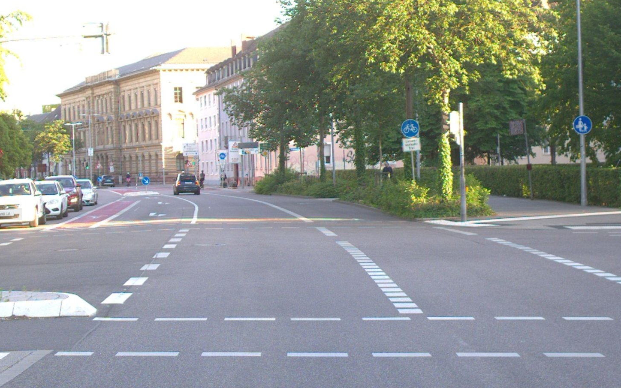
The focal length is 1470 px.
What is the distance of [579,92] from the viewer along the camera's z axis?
53017 millimetres

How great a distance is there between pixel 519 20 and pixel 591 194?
8.62m

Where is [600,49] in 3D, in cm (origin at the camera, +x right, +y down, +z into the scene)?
(961, -477, 4879)

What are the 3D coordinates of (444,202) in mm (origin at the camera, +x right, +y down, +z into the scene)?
(4015, 250, 44055)

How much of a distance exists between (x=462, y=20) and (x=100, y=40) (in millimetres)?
10360

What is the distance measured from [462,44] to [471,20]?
0.92 metres

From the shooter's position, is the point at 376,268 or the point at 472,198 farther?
the point at 472,198

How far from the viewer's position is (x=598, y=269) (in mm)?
21779

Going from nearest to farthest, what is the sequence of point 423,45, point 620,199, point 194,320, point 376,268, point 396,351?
point 396,351 < point 194,320 < point 376,268 < point 423,45 < point 620,199

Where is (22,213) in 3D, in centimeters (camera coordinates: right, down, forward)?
(-949, 65, 4843)

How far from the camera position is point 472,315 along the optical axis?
15.7m

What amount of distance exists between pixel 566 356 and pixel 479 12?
30753mm

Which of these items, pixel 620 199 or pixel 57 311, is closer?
pixel 57 311

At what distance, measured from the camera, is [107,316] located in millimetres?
15679

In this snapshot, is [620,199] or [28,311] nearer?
[28,311]

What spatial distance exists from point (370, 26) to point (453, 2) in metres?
2.83

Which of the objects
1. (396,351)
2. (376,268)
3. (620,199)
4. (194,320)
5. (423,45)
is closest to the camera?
(396,351)

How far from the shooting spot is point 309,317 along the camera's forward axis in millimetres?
15541

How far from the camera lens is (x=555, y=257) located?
2487 centimetres

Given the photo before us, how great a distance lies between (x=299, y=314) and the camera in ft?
51.6

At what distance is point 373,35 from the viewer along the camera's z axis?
1927 inches

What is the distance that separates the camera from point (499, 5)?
41025 millimetres

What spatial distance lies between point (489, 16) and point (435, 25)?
93.3 inches
